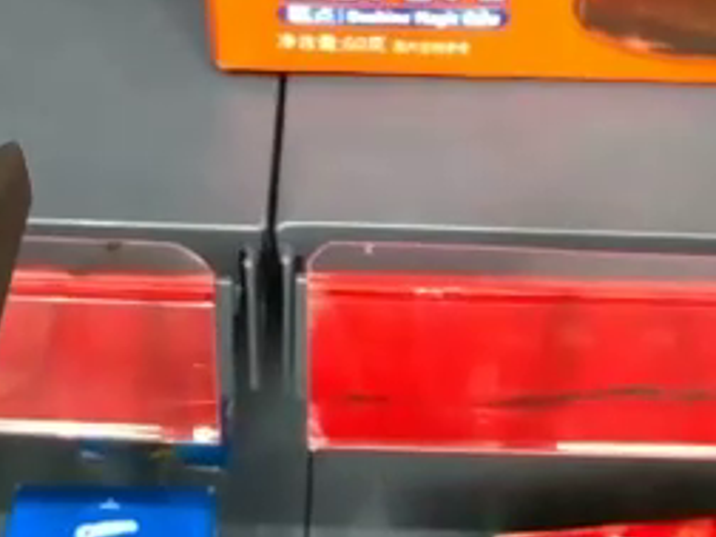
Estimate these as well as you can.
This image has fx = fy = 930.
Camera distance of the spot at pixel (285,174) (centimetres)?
19.9
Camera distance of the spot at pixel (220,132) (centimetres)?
20.3
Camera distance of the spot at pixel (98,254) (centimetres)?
18.7
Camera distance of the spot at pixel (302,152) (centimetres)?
20.4
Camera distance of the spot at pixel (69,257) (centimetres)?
18.8
